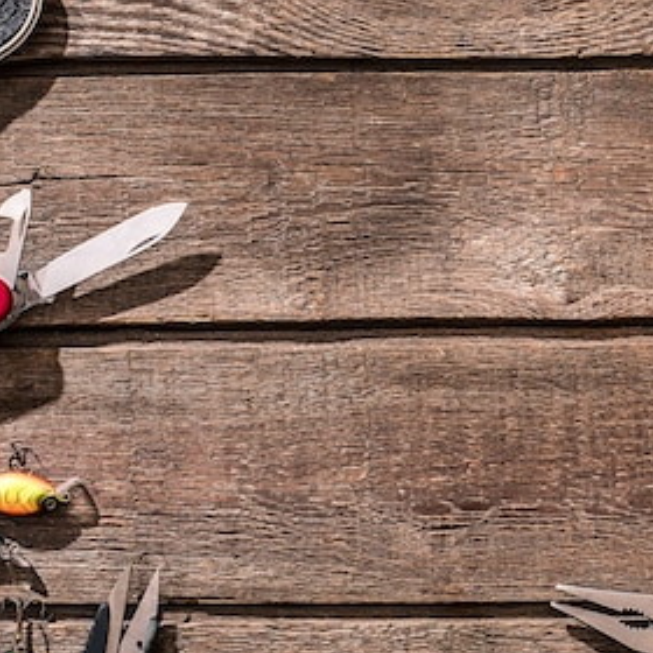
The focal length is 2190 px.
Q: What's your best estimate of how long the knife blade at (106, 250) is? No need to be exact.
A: Around 62mm
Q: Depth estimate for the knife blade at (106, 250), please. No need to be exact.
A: Around 772mm
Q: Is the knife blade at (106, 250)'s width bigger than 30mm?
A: No
